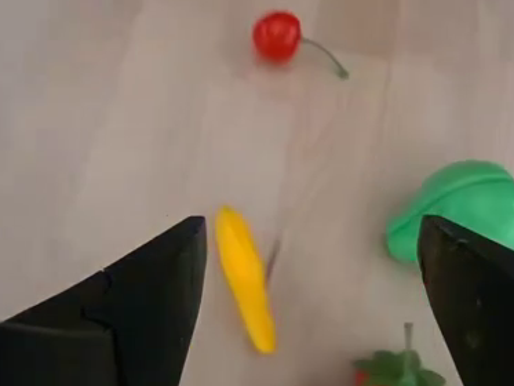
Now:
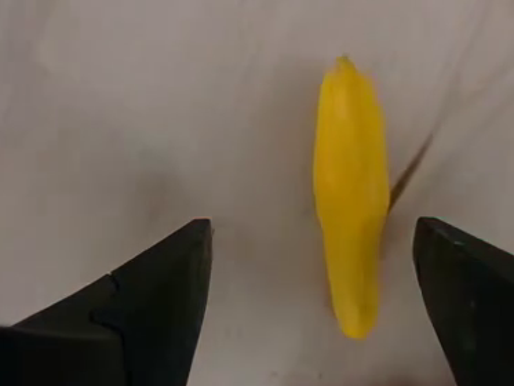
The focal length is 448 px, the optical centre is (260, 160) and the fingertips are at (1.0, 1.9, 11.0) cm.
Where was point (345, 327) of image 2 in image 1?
[259, 345]
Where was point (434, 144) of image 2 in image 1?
[283, 236]
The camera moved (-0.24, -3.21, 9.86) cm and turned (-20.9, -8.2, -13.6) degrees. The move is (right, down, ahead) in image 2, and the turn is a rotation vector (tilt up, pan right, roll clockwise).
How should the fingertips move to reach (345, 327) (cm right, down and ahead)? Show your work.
Match in image 1: (259, 345)
Lens distortion: small
Corrected for the turn = (259, 345) rotated by (20.9, 8.2, 13.6) degrees = (299, 176)
Parallax in y = 176 − 327 = -151 px
Pixels from centre = 176 − 160 = 16 px
Depth = (focal length × move down − pixels from centre × move ahead) ÷ parallax = (448 × (-3.21) − 16 × 9.86) ÷ (-151) = (-1438.08 − 157.76) ÷ (-151) = -1595.84 ÷ (-151) = 10.6 cm
Right of the camera = (x − centre x) × depth ÷ focal length = (345 − 260) × 10.6 ÷ 448 = 2.0 cm
Down from the camera = (y − centre y) × depth ÷ focal length = (327 − 160) × 10.6 ÷ 448 = 4.0 cm
Offset = (right, down, depth) − fingertips = (2.0, 4.0, 10.6) − (1.0, 1.9, 11.0) = (1.0, 2.1, -0.4) cm
Would closing now pinch that exact spot? no
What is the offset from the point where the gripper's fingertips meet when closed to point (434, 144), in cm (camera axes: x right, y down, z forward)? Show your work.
Match in image 1: (283, 236)
Lens distortion: small
Corrected for the turn = (283, 236) rotated by (20.9, 8.2, 13.6) degrees = (349, 83)
Parallax in x = 349 − 434 = -85 px
Pixels from centre = 349 − 260 = 89 px
Depth = (focal length × move right − pixels from centre × move ahead) ÷ parallax = (448 × (-0.24) − 89 × 9.86) ÷ (-85) = (-107.52 − 877.54) ÷ (-85) = -985.06 ÷ (-85) = 11.6 cm
Right of the camera = (x − centre x) × depth ÷ focal length = (434 − 260) × 11.6 ÷ 448 = 4.5 cm
Down from the camera = (y − centre y) × depth ÷ focal length = (144 − 160) × 11.6 ÷ 448 = -0.4 cm
Offset = (right, down, depth) − fingertips = (4.5, -0.4, 11.6) − (1.0, 1.9, 11.0) = (3.5, -2.3, 0.6) cm
Would closing now pinch that exact spot? no
